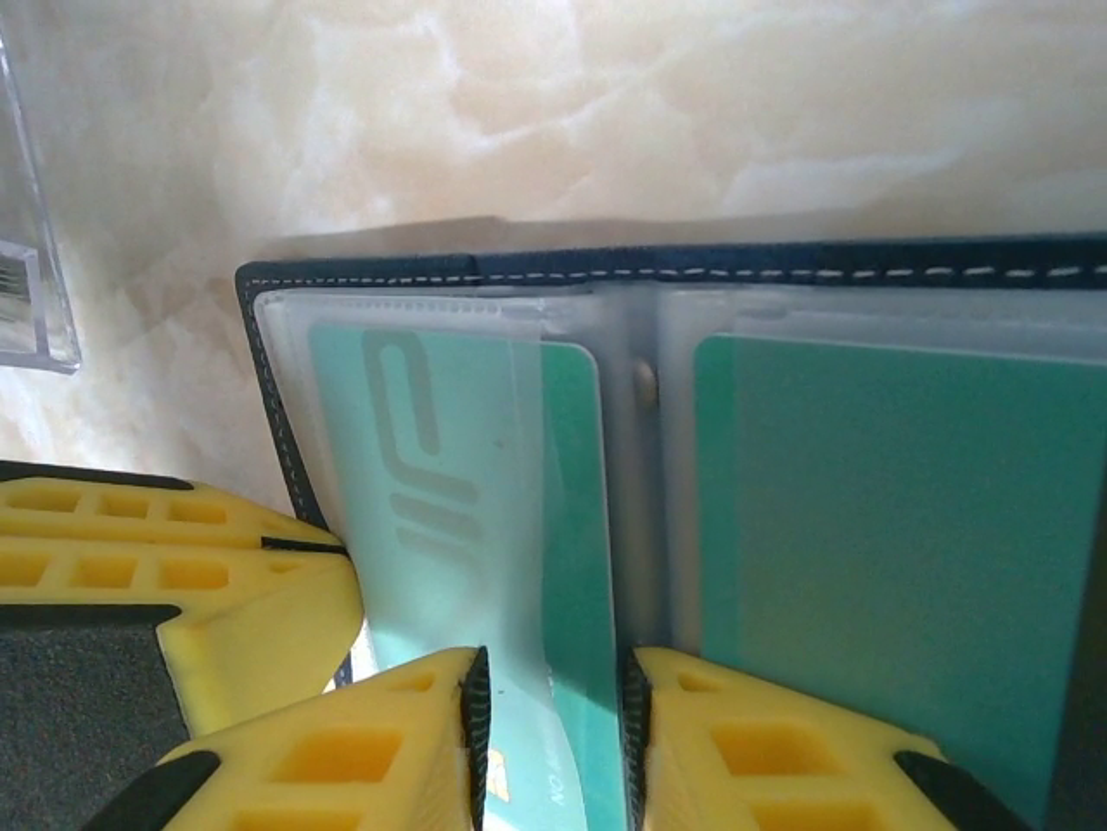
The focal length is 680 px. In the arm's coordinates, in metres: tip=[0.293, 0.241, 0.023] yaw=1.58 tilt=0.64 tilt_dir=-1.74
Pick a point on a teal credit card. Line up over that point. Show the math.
Teal credit card: pixel (902, 497)
Going straight down, the gripper lands at: (566, 672)
Error right in the image ≈ 0.037 m
Error up in the image ≈ 0.038 m
Image right, in the arm's axes = (cos(yaw), sin(yaw)) = (cos(1.58), sin(1.58)) = (-0.009, 1.000)
Image up, in the arm's axes = (-sin(yaw), cos(yaw)) = (-1.000, -0.009)
Move = error right × image right + error up × image up = 0.037 × (-0.009, 1.000) + 0.038 × (-1.000, -0.009) = (-0.038, 0.037) m
Target = tip + move = (0.293, 0.241) + (-0.038, 0.037) = (0.255, 0.278) m
Distance to move = √((-0.038)² + 0.037²) = 0.053 m
Lined up to begin with (within 0.02 m)? 0.053 ≥ 0.02, so no
